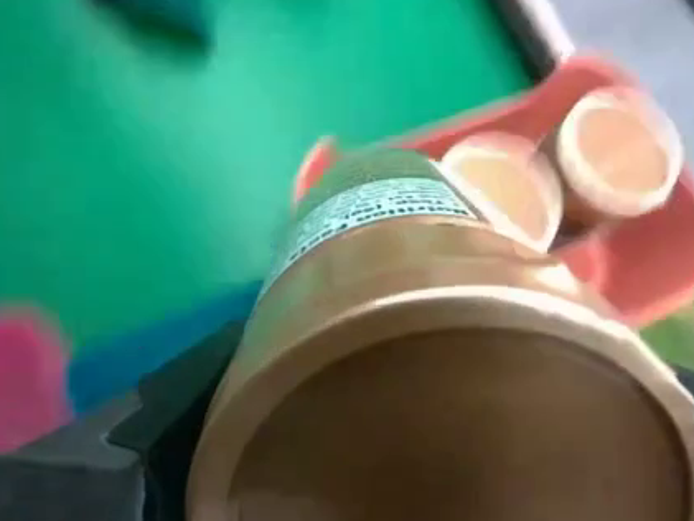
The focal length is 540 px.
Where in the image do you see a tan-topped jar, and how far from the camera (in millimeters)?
[440, 386], 65 millimeters

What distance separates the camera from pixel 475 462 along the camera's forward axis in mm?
68

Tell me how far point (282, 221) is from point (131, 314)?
0.332 feet

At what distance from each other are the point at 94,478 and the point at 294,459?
2.4 centimetres

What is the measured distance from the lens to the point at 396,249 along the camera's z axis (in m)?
0.07

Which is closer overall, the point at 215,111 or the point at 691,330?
the point at 691,330

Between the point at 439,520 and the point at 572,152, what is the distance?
0.688 ft

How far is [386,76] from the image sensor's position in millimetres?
366

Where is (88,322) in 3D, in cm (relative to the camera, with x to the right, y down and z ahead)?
(-14.2, 3.4, 29.6)

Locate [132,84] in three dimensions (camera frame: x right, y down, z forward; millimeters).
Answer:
(-135, -111, 336)

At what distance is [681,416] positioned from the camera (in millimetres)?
64

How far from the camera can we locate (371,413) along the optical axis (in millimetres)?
66

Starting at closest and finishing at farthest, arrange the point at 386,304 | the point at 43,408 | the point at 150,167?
the point at 386,304, the point at 43,408, the point at 150,167

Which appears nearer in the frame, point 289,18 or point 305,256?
point 305,256

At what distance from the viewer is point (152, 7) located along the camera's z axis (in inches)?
13.73

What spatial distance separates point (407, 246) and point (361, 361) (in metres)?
0.02

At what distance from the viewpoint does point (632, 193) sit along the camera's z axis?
0.785 ft

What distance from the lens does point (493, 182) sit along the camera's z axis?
22.6cm
